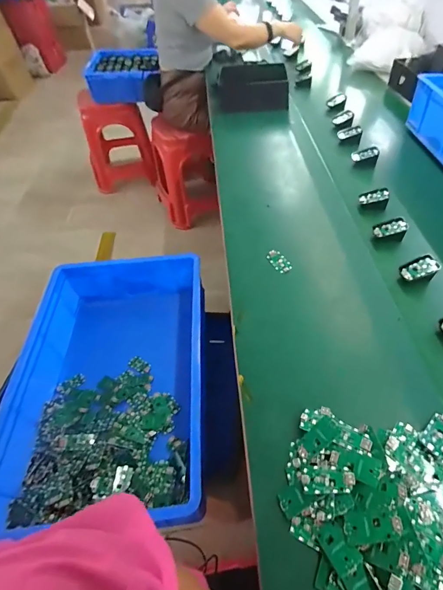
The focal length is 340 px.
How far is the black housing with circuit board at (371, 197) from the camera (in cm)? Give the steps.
Opposite edges: (358, 198), (389, 198)
Real size ≈ 7.5 cm
Apparent size = 389 - 358 = 31 px
Distance from the camera = focal length × real size / apparent size = 340 × 7.5 / 31 = 82.3 cm
